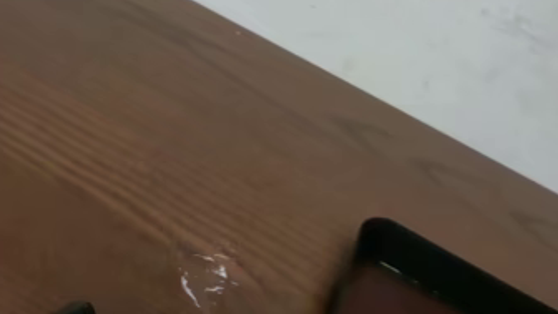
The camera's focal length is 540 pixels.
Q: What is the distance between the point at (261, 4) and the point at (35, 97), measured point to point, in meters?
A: 0.286 meters
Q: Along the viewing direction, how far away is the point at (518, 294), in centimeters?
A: 34.6 centimeters
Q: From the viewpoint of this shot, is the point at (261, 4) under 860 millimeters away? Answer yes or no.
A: yes
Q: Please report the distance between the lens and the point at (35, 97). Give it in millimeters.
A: 387 millimeters
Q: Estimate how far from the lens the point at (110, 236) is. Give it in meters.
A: 0.315 meters
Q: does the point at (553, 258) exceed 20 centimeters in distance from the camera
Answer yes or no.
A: yes
